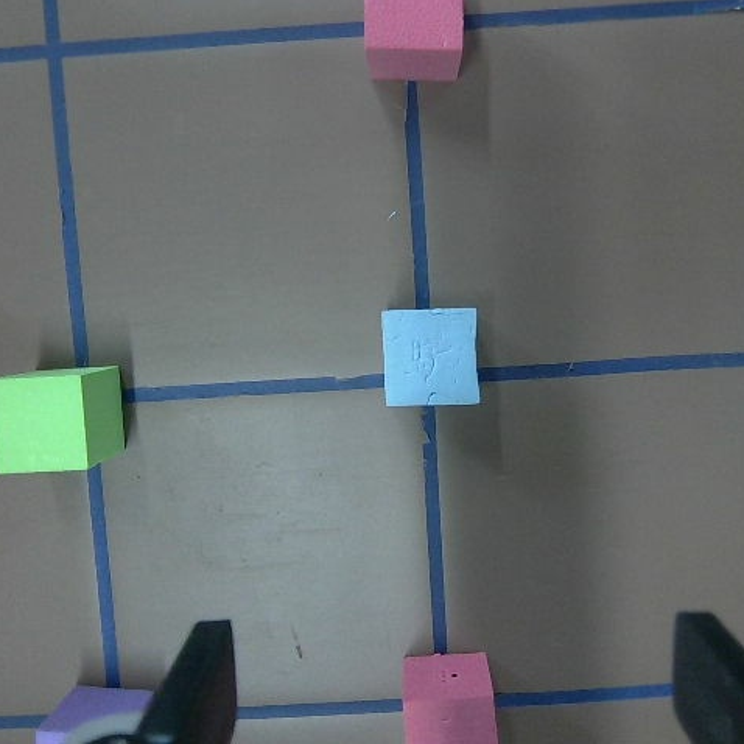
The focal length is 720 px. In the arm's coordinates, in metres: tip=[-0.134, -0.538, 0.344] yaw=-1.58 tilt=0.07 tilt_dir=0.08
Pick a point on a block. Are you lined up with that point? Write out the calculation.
Block: at (55, 421)
Where the gripper would land: (418, 435)
Offset right in the picture: about -0.226 m
Offset up in the picture: about 0.022 m
Picture right, in the arm's axes = (cos(yaw), sin(yaw)) = (cos(-1.58), sin(-1.58)) = (-0.009, -1.000)
Picture up, in the arm's axes = (-sin(yaw), cos(yaw)) = (1.000, -0.009)
Move = offset right * picture right + offset up * picture up = -0.226 * (-0.009, -1.000) + 0.022 * (1.000, -0.009) = (0.024, 0.226) m
Target = tip + move = (-0.134, -0.538) + (0.024, 0.226) = (-0.110, -0.312) m
Distance to move = sqrt(0.024^2 + 0.226^2) = 0.227 m
Lined up (within 0.02 m)? 0.227 >= 0.02, so no
